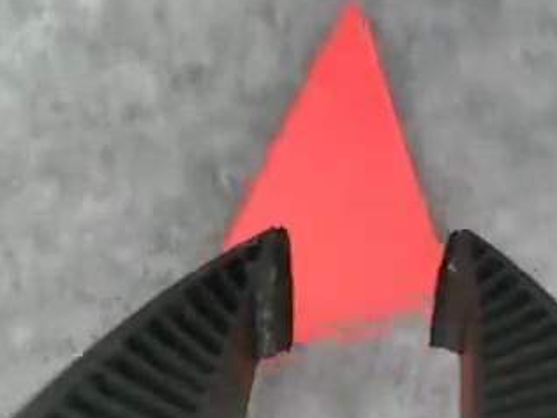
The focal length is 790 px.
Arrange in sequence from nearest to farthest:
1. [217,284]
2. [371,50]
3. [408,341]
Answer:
[217,284]
[371,50]
[408,341]

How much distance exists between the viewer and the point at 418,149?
0.560ft

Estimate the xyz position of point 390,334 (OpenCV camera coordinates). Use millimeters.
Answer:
(26, 29, 187)

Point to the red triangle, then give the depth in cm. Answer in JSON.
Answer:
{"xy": [341, 173], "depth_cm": 16.7}

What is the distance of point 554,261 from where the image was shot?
17.8 cm

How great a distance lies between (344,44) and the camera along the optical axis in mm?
164

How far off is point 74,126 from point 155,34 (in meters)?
0.027

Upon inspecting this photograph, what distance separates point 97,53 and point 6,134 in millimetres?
27

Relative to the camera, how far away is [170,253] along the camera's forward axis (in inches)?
7.17

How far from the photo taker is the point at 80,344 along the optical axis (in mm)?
190

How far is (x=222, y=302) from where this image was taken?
11.7 centimetres

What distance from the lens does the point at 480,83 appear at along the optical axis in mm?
166

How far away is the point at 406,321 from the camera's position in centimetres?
18.5

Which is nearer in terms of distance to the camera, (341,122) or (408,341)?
(341,122)

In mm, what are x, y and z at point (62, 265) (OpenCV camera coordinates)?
(-47, 12, 184)

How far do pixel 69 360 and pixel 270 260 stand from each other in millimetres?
85

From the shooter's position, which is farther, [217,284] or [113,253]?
[113,253]
